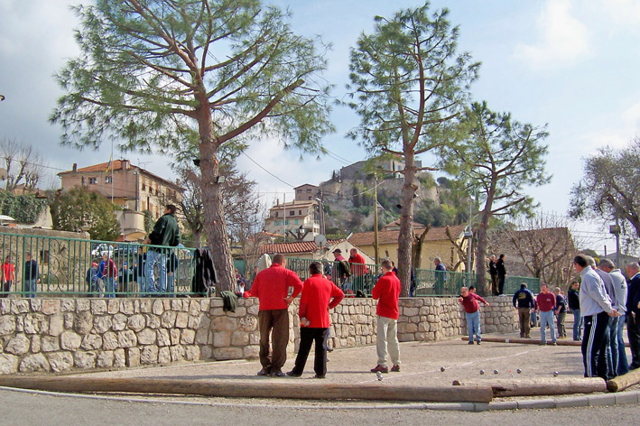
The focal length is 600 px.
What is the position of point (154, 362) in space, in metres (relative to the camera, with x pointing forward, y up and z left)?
(9.93, -2.47, 2.74)

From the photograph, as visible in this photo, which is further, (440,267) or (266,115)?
(440,267)

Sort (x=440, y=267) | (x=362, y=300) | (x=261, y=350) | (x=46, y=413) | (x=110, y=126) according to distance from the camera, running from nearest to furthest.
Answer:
1. (x=46, y=413)
2. (x=261, y=350)
3. (x=110, y=126)
4. (x=362, y=300)
5. (x=440, y=267)

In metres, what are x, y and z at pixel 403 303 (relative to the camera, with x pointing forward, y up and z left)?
(18.17, -2.75, -2.52)

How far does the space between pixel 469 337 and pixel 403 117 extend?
273 inches

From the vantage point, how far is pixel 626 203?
107 feet

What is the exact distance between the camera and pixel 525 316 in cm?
1986

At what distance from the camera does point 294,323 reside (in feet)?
42.4

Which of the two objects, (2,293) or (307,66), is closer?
(2,293)

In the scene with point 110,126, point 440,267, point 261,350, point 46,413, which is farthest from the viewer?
point 440,267

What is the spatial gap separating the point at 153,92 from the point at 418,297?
11.0 metres

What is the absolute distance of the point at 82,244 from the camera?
9297 millimetres

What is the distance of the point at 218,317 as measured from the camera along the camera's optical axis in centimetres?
1118

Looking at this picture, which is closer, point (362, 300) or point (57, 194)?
point (362, 300)

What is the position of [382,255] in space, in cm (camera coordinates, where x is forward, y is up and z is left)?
(7175, -513, -745)

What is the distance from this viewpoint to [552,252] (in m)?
49.9

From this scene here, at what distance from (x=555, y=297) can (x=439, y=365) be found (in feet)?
29.0

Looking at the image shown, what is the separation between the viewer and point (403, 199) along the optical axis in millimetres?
18844

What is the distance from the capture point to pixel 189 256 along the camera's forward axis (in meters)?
11.4

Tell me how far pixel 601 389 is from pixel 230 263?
24.6 feet

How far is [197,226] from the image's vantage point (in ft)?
127

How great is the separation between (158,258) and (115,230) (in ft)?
110

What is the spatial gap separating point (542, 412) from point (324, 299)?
3519mm
